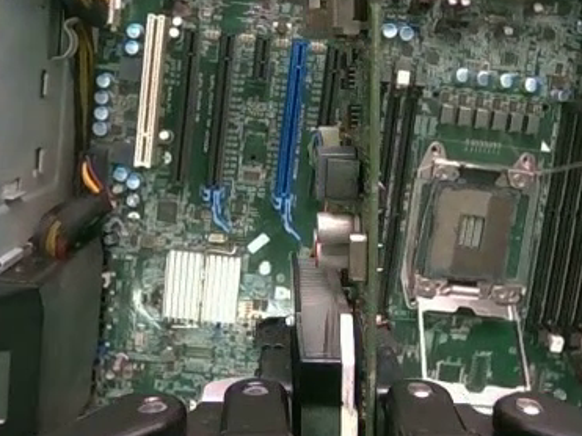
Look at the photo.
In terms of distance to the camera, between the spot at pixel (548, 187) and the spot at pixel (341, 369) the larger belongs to the spot at pixel (548, 187).
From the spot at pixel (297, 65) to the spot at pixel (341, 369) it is 25.9 cm.
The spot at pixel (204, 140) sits 36.0 cm from the camera.
